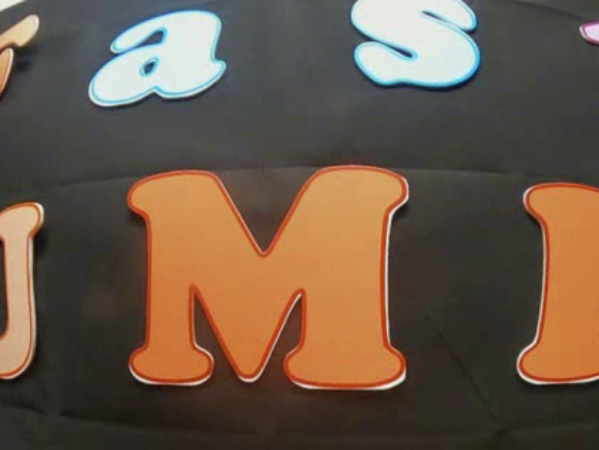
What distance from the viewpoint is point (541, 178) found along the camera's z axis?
0.55 m

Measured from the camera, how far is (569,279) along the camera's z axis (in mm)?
513

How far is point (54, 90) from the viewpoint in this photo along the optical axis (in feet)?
2.21

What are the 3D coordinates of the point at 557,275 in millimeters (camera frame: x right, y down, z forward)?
(325, 54, 515)

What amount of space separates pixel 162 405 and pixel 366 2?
750mm

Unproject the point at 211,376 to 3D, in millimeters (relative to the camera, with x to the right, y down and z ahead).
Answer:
(-112, 210, 535)

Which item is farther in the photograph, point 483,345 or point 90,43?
point 90,43

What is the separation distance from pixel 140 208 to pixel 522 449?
63.1 cm

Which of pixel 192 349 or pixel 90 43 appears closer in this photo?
pixel 192 349

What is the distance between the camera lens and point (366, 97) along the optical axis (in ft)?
1.96

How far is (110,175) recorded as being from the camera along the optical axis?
61.1cm

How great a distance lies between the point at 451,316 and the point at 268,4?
0.61 metres

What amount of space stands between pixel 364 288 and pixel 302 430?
21.8 centimetres

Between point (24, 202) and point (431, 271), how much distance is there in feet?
1.95

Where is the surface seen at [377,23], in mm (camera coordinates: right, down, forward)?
(113, -364, 642)

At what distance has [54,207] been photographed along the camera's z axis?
24.03 inches

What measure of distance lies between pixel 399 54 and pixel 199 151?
320 millimetres

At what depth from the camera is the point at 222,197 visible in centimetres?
57.3

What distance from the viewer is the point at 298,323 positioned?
1.727 feet

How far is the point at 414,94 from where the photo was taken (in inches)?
23.36
